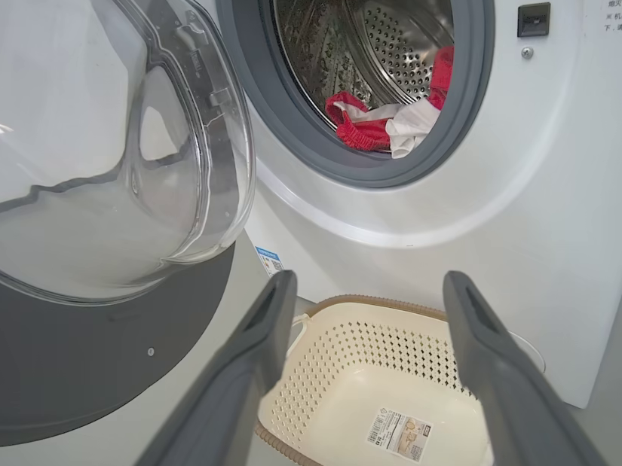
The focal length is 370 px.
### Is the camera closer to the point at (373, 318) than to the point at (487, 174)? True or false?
false

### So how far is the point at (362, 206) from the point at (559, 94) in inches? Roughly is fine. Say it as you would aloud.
eleven inches

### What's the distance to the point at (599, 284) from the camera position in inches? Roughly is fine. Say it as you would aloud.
twelve inches

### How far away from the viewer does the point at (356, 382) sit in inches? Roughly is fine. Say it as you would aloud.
twenty-two inches

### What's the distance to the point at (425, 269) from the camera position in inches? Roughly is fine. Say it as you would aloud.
eighteen inches

